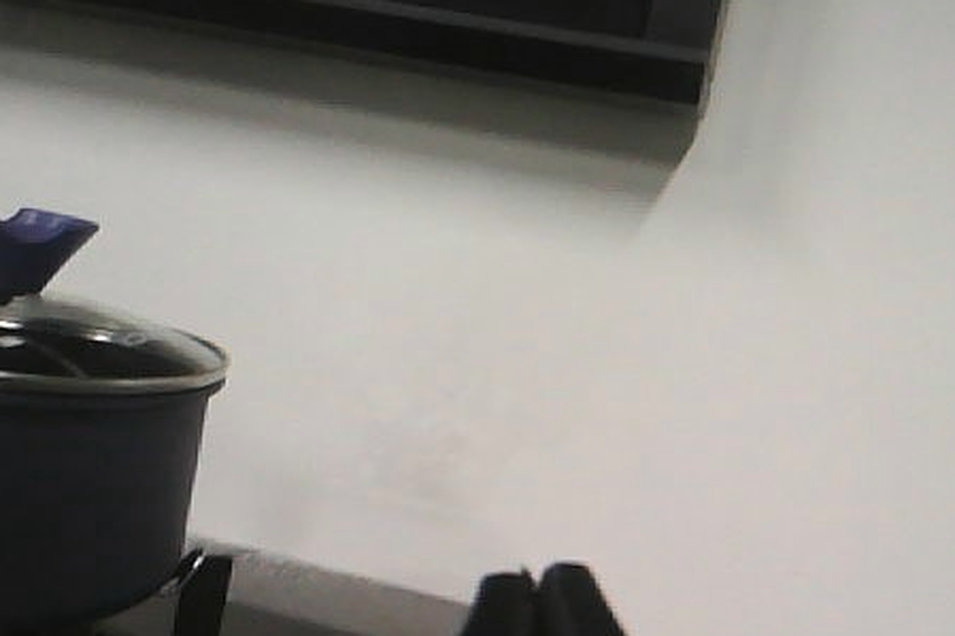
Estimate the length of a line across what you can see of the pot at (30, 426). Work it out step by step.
True size: about 15.6 cm
Opposite edges: (42, 211), (42, 628)
Size in the image = 628 - 211 = 417 px
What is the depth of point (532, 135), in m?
0.622
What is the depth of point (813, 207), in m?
0.590
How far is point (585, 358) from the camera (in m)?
0.626
